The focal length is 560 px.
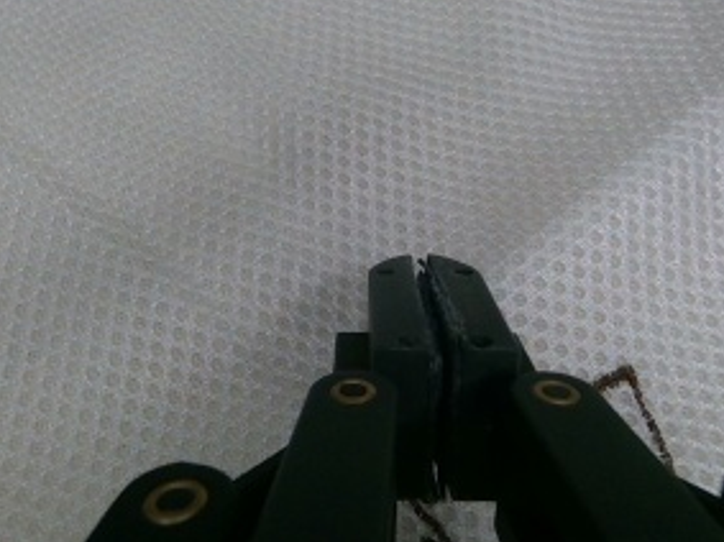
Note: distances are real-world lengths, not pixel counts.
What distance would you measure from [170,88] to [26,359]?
8.4 centimetres

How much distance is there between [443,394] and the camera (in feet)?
0.267

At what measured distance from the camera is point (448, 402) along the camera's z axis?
0.080 metres

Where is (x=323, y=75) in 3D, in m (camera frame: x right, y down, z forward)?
(-0.011, -0.058, 0.163)

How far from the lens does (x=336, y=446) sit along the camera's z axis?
2.43 inches

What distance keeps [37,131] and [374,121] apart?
9.5cm

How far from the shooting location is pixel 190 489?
2.36 inches

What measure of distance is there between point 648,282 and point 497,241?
0.125 feet

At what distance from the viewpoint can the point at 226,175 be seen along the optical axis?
0.499 ft

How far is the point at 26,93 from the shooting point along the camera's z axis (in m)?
0.161

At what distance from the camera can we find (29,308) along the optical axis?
0.456 ft

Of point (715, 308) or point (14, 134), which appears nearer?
point (715, 308)

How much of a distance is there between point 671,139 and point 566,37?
45 mm

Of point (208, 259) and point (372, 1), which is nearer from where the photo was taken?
point (208, 259)

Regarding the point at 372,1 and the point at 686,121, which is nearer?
the point at 686,121

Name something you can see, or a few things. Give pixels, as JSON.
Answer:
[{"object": "mesh", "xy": [149, 154]}, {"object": "thin brown cord", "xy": [630, 377]}]

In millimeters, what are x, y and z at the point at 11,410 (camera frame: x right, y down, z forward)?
(-82, 33, 131)

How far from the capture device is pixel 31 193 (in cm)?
14.9
